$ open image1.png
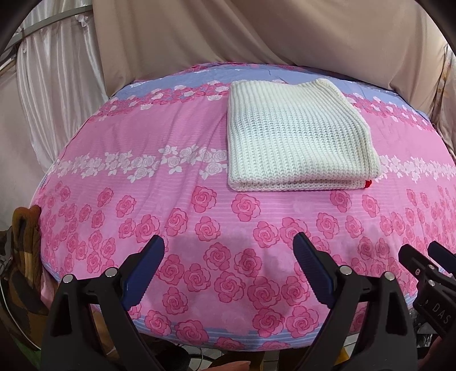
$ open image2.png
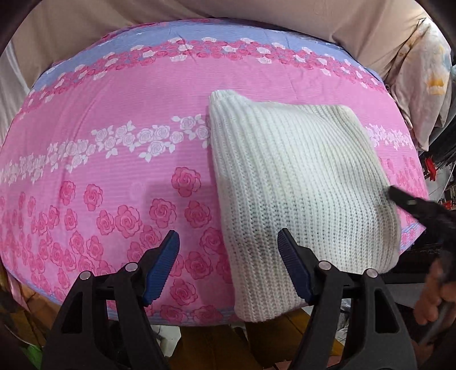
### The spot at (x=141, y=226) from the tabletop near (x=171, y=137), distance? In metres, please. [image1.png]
~0.162 m.

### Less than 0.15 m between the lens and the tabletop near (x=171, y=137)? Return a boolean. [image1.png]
False

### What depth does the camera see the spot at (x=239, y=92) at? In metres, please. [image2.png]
~0.266 m.

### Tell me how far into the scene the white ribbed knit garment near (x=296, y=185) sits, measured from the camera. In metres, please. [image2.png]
~0.152 m.

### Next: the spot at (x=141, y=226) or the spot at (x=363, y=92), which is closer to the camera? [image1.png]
The spot at (x=141, y=226).

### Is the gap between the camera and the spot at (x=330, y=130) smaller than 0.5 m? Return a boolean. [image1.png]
True

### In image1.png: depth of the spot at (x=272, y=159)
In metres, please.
~0.208 m.

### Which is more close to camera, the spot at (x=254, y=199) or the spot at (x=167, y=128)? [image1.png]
The spot at (x=254, y=199).

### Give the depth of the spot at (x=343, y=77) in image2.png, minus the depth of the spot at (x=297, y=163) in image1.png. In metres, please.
0.163 m.

